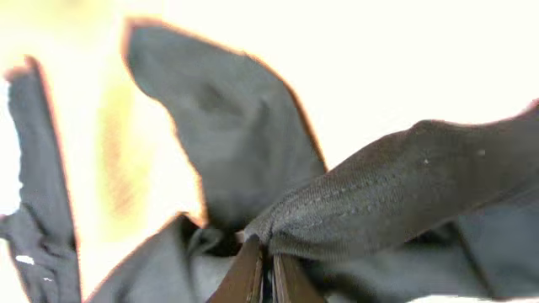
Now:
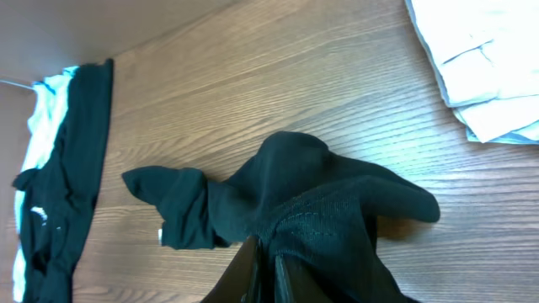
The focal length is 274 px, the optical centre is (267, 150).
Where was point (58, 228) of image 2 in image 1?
[46, 279]
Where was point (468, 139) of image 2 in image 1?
out of view
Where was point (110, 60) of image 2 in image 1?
[30, 57]
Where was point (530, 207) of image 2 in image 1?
out of view
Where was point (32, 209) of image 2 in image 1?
[17, 258]
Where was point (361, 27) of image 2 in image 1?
out of view
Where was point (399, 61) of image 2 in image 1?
out of view
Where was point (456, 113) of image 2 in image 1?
out of view
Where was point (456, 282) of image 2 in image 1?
out of view
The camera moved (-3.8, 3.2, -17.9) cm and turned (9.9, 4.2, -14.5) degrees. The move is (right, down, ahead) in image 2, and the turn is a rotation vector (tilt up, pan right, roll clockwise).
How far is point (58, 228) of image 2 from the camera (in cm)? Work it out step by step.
Match in image 1: (46, 279)
Lens distortion: small
Without the rotation = (46, 279) rotated by (-9.9, -4.2, 14.5) degrees = (-48, 279)
Shift in x = -48 - 58 = -106 px
Pixels from centre = -48 - 267 = -315 px
Depth = (focal length * move right - pixels from centre * move ahead) / shift = (274 * (-3.8) - (-315) * (-17.9)) / (-106) = (-1041.2 - 5638.5) / (-106) = -6679.7 / (-106) = 63.0 cm
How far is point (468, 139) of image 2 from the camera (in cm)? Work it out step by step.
Match in image 1: out of view, so can't triangulate
Depth by eye: about 32.5 cm
